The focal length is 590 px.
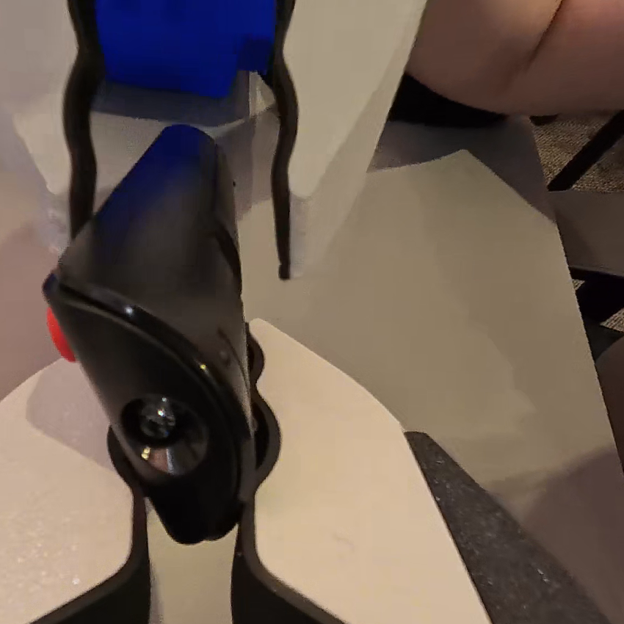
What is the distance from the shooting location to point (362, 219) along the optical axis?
37.2 centimetres

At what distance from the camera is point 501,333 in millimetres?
366

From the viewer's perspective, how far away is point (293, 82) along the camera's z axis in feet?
0.370

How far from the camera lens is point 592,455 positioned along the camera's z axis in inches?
13.61

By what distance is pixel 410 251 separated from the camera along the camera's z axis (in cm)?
37.3

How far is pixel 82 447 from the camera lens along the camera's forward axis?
0.273 ft

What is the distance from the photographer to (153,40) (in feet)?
1.103

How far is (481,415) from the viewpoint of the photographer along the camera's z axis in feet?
1.100

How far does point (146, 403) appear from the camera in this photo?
68 millimetres
